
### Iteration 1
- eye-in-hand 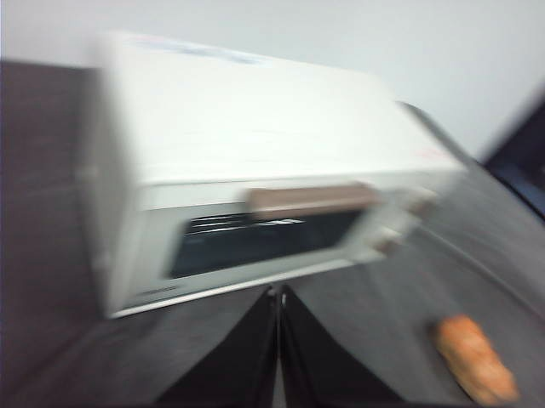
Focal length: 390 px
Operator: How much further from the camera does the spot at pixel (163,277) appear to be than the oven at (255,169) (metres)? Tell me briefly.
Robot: Around 0.049 meters, I think.
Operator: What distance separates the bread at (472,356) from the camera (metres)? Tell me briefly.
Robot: Somewhere near 0.488 meters.
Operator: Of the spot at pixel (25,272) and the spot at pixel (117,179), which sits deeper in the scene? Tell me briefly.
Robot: The spot at pixel (25,272) is further away.

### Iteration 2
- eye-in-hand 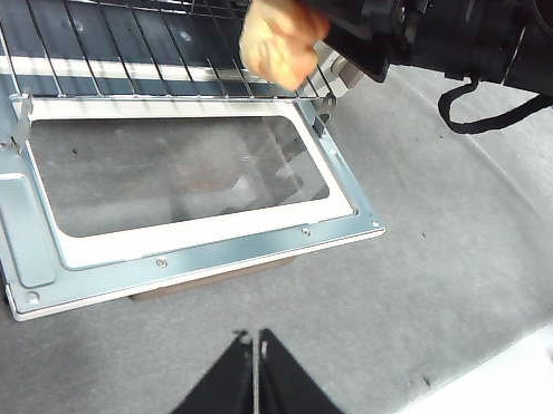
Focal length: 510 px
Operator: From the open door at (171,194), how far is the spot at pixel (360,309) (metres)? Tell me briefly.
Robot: That's roughly 0.184 meters.
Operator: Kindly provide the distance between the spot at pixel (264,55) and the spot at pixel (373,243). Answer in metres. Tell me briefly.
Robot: About 0.232 meters.
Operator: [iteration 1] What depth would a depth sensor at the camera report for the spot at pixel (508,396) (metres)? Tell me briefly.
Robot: Estimated at 0.475 meters.
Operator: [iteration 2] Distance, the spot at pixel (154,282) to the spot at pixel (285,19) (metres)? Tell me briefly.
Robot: approx 0.175 meters
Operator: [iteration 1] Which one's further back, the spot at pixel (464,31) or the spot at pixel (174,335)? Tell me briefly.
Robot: The spot at pixel (464,31) is farther.
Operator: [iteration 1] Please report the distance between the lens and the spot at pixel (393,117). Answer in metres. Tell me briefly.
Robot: 0.477 meters, roughly.
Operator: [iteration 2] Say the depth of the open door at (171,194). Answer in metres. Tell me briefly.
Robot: Somewhere near 0.388 meters.
